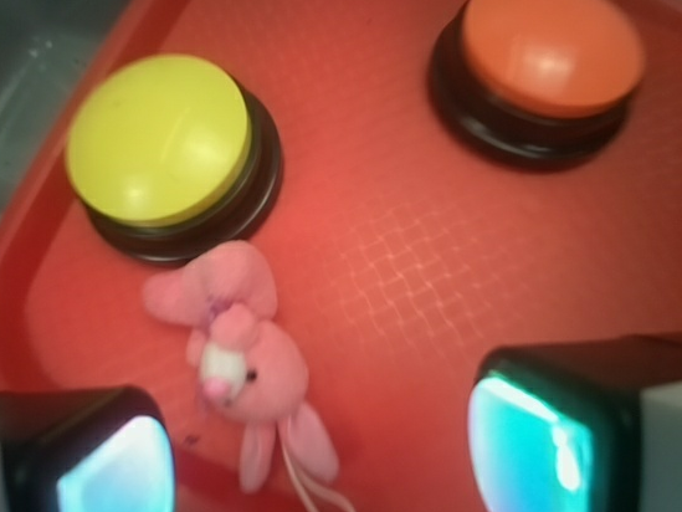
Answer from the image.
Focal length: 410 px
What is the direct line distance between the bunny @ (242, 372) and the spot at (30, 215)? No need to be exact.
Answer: approx. 117 mm
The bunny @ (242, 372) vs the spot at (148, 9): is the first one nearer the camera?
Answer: yes
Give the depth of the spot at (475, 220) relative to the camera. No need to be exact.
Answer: approx. 169 mm
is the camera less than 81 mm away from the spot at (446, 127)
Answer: no
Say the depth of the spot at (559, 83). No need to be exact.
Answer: approx. 147 mm
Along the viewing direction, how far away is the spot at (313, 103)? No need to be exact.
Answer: approx. 186 mm
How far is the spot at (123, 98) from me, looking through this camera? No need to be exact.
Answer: approx. 145 mm
